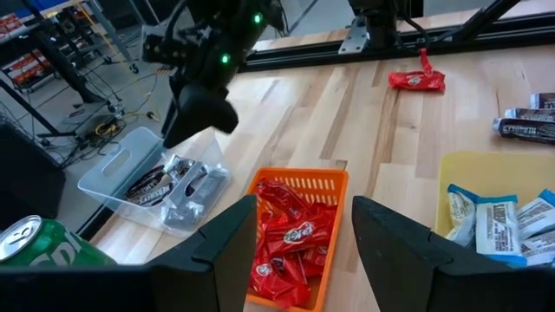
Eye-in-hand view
When the yellow bin at (492, 173) is dragged toward the photo's centre, which side of it trails, left or right?
A) left
B) right
Answer: B
If my eyes are on the piled red candy at (297, 224) and I'm where the camera is, should I glance right or left to spot the dark brown candy bar at (523, 129)?
A) right
B) left
Answer: A
If a printer prints this photo starting from its bottom edge, which of the dark brown candy bar at (523, 129) or the piled red candy at (297, 224) gets printed first?
A) the dark brown candy bar
B) the piled red candy
Answer: B
Were the piled red candy at (297, 224) and the dark brown candy bar at (523, 129) swapped, would the camera then see the piled red candy at (297, 224) to the left or right of the dark brown candy bar at (523, 129)?
A) left
B) right
Answer: B
If the frame stays fixed, which way must the picture move to put the yellow bin at (492, 173) in the centre, right or left?
A) right
B) left
Answer: B
